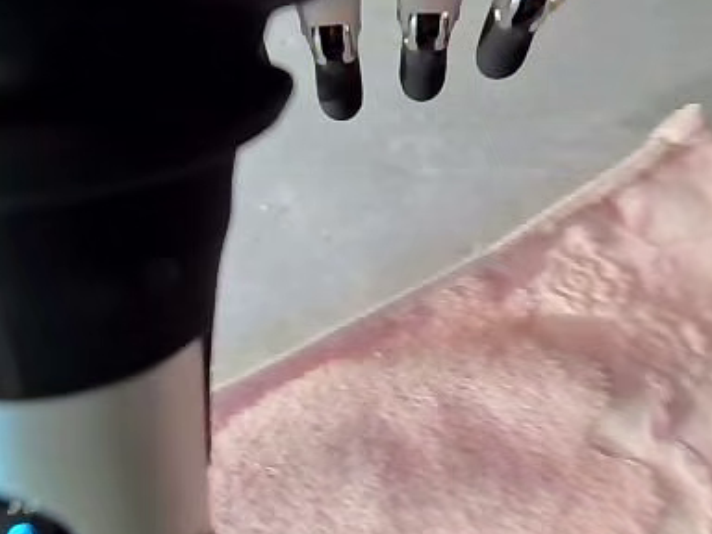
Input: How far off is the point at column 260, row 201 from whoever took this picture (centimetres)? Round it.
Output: Looks like 30 cm.
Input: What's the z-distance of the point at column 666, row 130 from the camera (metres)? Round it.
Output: The camera is 0.29 m from the point at column 666, row 130.
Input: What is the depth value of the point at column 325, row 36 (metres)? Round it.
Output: About 0.15 m from the camera.
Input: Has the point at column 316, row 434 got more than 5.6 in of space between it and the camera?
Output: Yep.
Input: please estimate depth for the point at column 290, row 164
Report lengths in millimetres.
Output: That's 299 mm.
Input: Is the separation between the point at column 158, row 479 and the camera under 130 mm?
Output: Yep.
